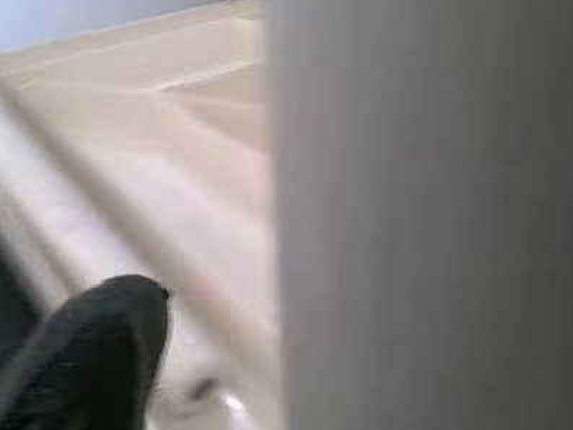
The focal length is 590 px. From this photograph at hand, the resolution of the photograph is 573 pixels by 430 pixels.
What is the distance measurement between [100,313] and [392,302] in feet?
0.128

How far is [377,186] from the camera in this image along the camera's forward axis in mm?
52

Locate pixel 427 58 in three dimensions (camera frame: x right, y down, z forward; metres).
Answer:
(0.013, -0.015, 0.056)

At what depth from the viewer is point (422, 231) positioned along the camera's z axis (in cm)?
6.3

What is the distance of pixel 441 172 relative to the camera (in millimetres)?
60

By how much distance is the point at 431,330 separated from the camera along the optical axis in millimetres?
58

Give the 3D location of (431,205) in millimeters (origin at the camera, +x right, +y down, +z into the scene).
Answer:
(15, -1, 61)

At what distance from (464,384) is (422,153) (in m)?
0.021

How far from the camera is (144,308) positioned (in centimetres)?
8.5

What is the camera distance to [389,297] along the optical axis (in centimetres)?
6.4

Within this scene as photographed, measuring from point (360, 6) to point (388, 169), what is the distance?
1.4 centimetres

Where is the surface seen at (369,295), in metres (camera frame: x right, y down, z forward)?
(0.008, 0.008, 0.061)

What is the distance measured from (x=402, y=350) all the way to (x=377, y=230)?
1.2 centimetres

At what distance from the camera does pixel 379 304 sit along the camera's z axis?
6.0 centimetres

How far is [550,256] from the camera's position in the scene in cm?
4.6

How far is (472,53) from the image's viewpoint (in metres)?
0.056

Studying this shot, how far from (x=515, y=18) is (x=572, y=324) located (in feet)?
0.080
